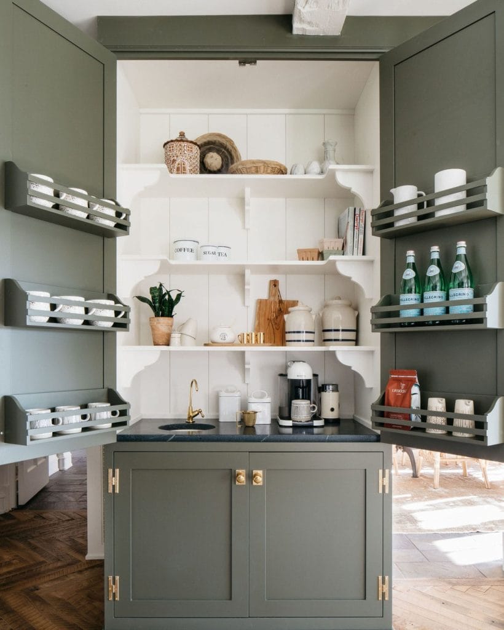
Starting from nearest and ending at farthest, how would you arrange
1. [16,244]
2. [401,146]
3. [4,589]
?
[16,244] → [401,146] → [4,589]

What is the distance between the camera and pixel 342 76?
8.05 ft

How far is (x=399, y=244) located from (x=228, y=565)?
1.58 metres

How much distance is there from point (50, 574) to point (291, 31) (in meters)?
3.18

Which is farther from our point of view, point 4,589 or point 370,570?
point 4,589

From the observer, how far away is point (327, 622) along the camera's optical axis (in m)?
2.07

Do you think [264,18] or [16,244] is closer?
[16,244]

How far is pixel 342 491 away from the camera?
211cm

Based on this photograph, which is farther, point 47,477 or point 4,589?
point 47,477

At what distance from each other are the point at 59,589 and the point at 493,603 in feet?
7.48

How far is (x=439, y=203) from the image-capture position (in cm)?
177

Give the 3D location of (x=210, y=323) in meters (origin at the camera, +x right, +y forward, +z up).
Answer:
(-0.23, 2.71, -0.05)

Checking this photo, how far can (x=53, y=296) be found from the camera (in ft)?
5.91

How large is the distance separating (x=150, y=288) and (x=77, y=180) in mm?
705

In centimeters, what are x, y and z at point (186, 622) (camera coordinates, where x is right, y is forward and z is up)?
(-28, 207, -133)

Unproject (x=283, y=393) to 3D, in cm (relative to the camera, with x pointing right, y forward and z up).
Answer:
(16, 254, -42)

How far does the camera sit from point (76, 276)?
1927 mm

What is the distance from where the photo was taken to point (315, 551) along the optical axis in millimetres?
2090

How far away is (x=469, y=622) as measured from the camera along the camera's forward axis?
7.41 feet

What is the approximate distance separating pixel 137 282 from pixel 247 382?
817mm

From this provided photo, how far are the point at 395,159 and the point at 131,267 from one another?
1.32m

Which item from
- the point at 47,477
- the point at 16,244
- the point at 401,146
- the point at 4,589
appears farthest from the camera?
the point at 47,477

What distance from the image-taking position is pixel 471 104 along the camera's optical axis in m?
1.77
